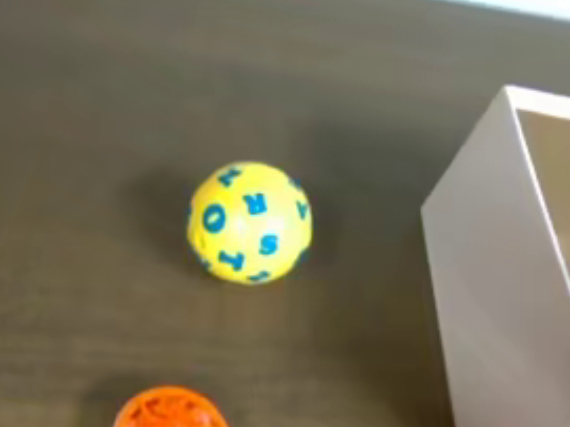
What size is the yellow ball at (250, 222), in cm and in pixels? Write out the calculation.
Physical size ~ 6.0 cm
Edge pixels: (190, 222), (310, 222)
Size in pixels = 310 - 190 = 120 px
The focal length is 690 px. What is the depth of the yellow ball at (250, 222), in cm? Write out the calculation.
Depth = focal length * physical size / size in pixels = 690 * 6.0 / 120 = 34.5 cm
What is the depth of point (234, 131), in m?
0.462
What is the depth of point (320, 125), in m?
0.480
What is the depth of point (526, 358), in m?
0.296
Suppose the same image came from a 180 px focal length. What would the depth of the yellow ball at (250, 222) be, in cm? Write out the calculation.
Depth = focal length * physical size / size in pixels = 180 * 6.0 / 120 = 9.0 cm
